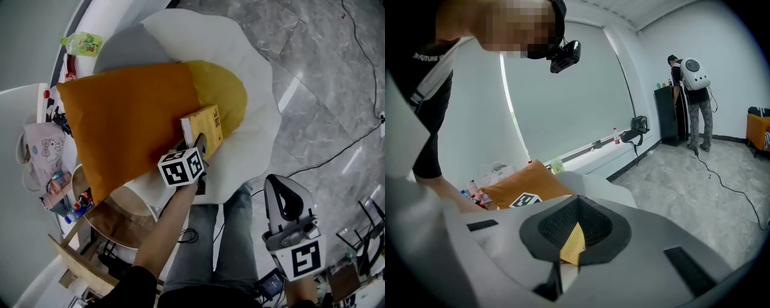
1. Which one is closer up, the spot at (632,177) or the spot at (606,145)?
The spot at (632,177).
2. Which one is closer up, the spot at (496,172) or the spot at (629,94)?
The spot at (496,172).
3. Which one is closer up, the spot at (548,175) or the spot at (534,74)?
The spot at (548,175).
